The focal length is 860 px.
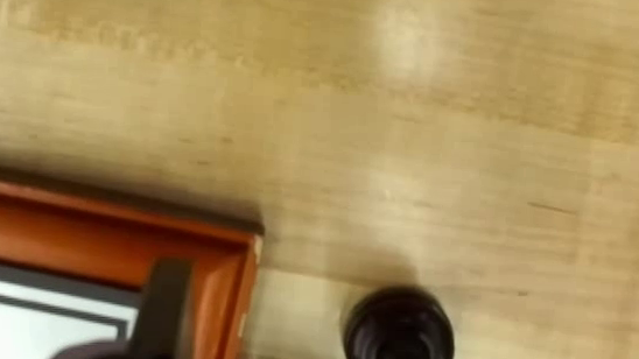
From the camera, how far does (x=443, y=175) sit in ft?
0.76

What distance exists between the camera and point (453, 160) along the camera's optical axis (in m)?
0.23

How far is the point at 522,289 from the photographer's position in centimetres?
24.0

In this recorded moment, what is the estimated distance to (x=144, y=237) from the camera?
21.5 cm

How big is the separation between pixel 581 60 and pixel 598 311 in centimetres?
7.1

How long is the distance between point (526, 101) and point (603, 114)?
0.82 inches

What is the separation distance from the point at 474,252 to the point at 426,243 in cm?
1.3

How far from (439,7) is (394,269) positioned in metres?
0.07

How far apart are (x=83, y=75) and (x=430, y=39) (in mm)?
91

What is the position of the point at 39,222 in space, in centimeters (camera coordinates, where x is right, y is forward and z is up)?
(-7.1, 21.2, -1.1)

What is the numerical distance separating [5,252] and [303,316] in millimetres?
82

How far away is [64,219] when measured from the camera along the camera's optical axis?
0.21m

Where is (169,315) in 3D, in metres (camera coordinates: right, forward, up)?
(-0.023, 0.131, -0.021)

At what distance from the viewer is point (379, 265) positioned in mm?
236

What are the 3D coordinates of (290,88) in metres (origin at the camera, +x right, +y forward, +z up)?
(-0.008, 0.224, 0.024)

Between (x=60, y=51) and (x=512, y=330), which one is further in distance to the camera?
(x=512, y=330)

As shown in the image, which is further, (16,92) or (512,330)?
(512,330)

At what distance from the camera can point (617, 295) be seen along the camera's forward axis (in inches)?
9.50

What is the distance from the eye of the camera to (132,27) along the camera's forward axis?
219mm

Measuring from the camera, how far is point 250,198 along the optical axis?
23.0cm
